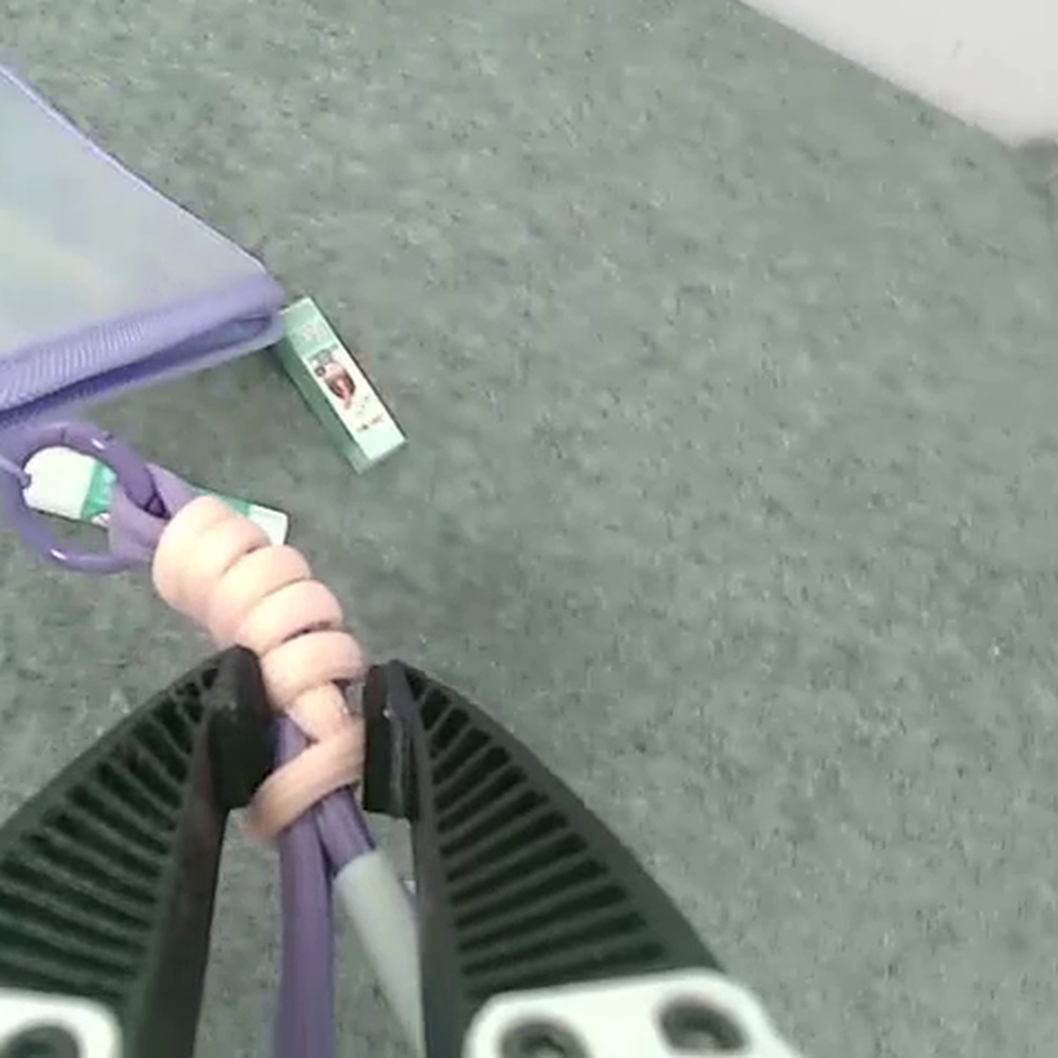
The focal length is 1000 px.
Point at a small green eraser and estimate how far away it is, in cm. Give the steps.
Location: (315, 359)
Edges: (306, 401), (358, 367)
Span in pixels = sqrt((358 - 306)^2 + (401 - 367)^2) = 62 px
Actual span: about 2.1 cm
Depth = focal length * actual span / span in pixels = 1000 * 2.1 / 62 = 33.9 cm
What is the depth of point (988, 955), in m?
0.37
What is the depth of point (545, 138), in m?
0.41
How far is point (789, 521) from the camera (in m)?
0.40
